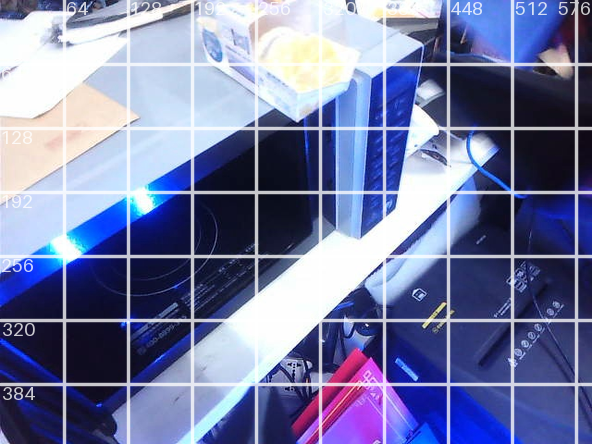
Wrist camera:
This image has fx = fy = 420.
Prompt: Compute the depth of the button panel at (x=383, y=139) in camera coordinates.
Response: ~45.1 cm.

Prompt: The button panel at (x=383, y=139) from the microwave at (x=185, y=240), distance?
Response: ~27.8 cm.

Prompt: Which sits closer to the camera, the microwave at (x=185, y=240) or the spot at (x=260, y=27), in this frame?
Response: The spot at (x=260, y=27).

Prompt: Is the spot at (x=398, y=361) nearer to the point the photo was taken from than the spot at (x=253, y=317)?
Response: No.

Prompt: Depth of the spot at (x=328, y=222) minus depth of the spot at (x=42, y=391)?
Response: ~24.6 cm.

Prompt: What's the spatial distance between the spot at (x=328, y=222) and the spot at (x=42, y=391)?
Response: ~36.4 cm.

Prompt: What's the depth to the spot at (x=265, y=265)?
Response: ~51.5 cm.

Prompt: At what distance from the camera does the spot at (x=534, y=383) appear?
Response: ~66.9 cm.

